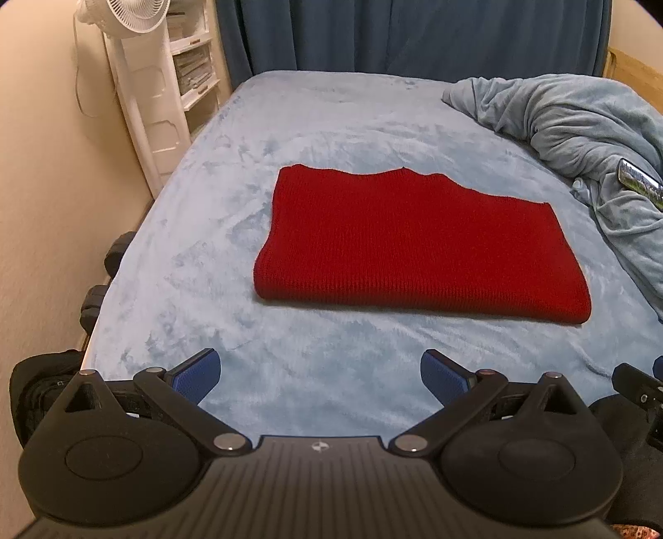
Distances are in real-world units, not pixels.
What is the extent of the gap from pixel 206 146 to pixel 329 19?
3.050ft

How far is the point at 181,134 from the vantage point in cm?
99.1

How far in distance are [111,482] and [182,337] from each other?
1.105 ft

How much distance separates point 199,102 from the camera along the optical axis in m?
1.113

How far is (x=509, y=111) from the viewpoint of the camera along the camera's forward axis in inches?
28.93

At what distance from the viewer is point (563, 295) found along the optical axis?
1.180 ft

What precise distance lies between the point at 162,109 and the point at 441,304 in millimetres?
1114

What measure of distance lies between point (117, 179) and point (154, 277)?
81.1cm

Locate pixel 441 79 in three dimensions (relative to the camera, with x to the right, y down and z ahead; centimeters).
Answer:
(57.5, -96.7, 119.9)

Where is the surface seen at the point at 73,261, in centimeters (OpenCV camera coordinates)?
(-75.7, -5.0, 71.1)

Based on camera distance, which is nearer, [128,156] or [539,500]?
[539,500]

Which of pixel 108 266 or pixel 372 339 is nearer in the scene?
pixel 372 339

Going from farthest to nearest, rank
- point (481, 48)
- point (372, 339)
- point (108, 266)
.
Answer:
point (481, 48) → point (108, 266) → point (372, 339)

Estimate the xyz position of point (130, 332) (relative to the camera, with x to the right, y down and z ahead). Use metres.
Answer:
(-0.256, 0.072, 0.349)

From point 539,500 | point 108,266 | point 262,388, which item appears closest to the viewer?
point 539,500

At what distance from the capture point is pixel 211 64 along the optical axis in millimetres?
1138

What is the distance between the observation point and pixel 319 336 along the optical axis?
356 millimetres

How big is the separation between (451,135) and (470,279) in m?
0.590

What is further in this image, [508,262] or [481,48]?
[481,48]

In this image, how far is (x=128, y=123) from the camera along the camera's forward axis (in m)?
0.895

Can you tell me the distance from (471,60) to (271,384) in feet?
5.224

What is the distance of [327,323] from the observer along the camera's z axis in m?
0.369

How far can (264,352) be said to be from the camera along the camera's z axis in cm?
33.8
